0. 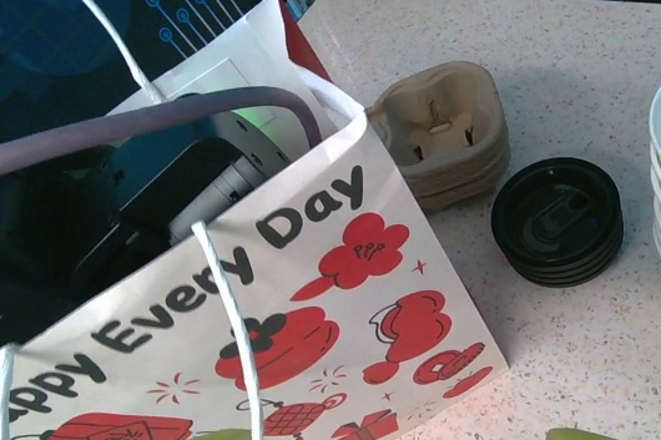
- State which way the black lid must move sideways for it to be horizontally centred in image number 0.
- Left.
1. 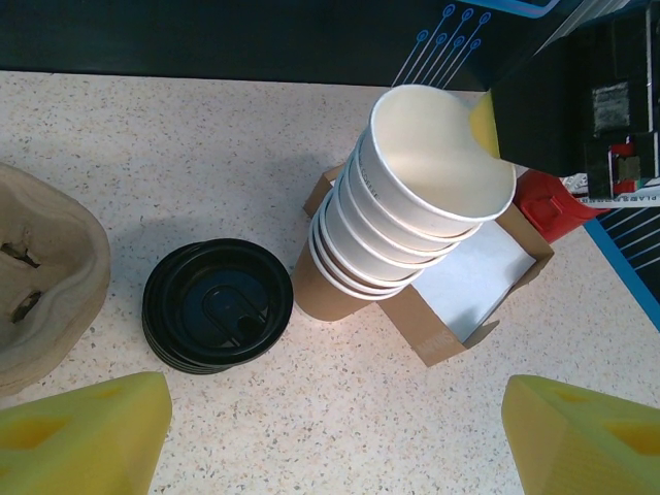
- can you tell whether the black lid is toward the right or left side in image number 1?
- Left.
